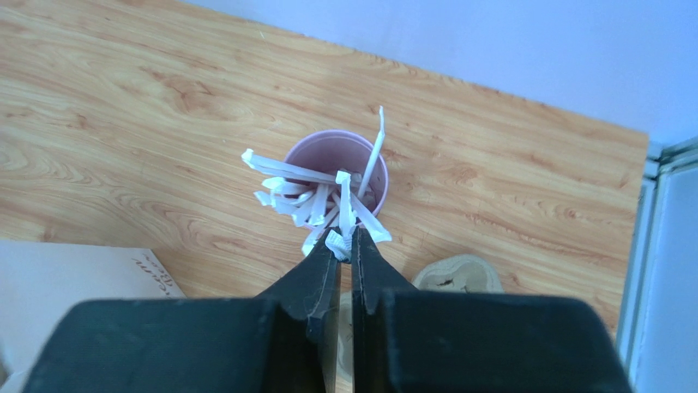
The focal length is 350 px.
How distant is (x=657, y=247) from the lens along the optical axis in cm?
51.4

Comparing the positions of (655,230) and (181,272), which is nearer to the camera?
(181,272)

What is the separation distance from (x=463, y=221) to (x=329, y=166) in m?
0.22

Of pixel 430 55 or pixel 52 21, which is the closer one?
pixel 430 55

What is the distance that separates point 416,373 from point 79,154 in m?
0.64

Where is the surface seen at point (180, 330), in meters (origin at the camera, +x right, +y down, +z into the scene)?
(-0.015, 0.013, 0.033)

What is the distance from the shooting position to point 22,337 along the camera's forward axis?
0.23 meters

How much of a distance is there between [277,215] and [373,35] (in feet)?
0.95

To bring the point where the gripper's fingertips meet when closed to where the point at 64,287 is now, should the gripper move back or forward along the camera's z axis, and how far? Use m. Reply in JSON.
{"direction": "forward", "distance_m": 0.144}

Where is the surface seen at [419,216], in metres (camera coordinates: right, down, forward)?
(0.104, 0.030, 0.492)

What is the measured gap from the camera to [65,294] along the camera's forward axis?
28.9 centimetres

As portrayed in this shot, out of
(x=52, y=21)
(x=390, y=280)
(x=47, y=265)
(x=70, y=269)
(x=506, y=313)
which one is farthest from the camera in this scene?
(x=52, y=21)

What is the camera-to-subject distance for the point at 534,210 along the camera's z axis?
0.49 m

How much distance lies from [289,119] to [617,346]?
558mm

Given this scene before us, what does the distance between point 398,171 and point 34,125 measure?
0.56m

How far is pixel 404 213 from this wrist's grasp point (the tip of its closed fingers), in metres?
0.35

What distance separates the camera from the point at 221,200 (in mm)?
503

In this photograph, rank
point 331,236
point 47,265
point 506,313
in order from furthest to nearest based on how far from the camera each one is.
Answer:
point 47,265, point 331,236, point 506,313

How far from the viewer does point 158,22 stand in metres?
0.56

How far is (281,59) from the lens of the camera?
21.47 inches

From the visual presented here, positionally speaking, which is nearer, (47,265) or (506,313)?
(506,313)

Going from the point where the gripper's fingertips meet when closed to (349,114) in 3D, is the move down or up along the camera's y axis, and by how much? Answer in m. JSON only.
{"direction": "up", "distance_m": 0.137}

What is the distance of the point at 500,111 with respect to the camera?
1.704 ft

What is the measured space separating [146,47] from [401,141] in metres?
0.43

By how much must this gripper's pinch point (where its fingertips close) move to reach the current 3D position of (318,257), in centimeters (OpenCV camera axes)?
(-0.7, 0.1, -4.4)

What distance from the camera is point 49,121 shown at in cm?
53.3

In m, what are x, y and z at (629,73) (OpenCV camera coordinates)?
(0.338, -0.144, 0.413)
